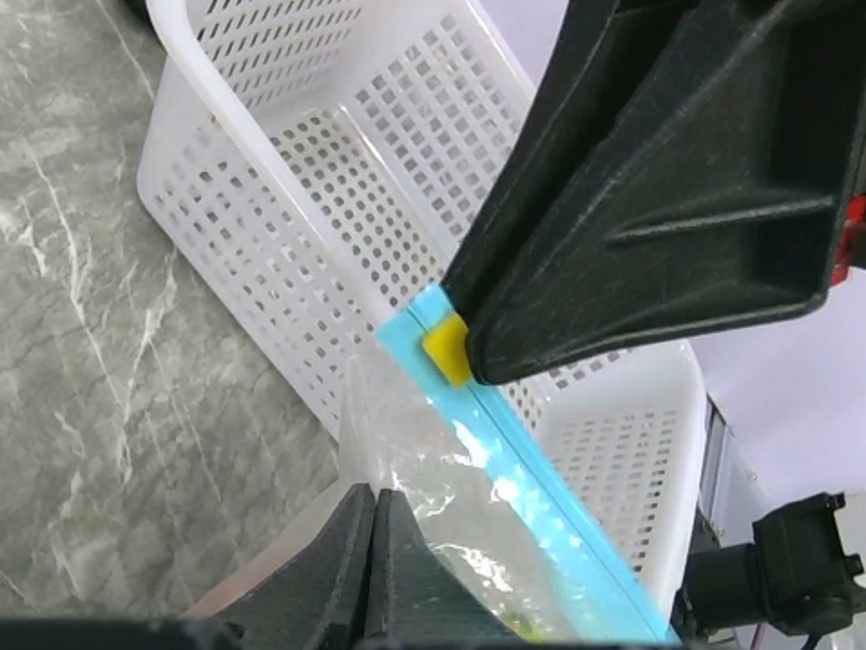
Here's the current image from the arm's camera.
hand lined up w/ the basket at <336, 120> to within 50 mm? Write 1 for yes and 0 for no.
0
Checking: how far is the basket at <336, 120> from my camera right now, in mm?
449
